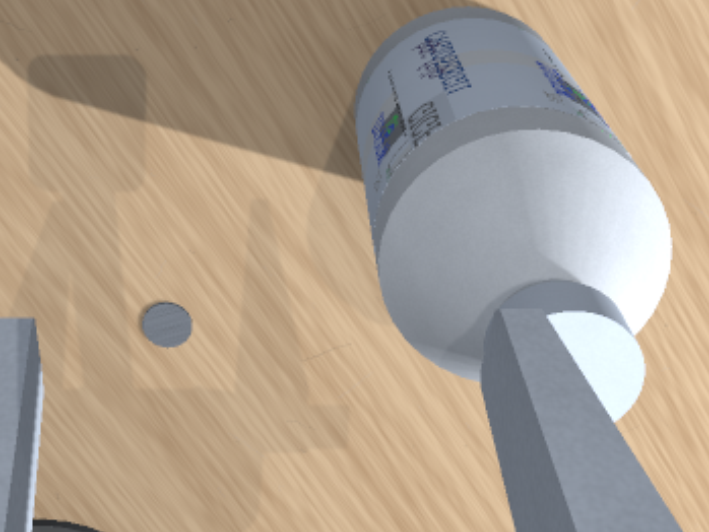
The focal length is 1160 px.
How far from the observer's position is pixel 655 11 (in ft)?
1.27

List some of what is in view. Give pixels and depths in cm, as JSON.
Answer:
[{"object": "bottle", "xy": [504, 200], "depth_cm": 26.9}, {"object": "coin", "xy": [167, 323], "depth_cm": 42.7}]

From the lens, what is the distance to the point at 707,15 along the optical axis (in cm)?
38.7

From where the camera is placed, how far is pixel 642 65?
394 mm

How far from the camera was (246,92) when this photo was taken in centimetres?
39.0
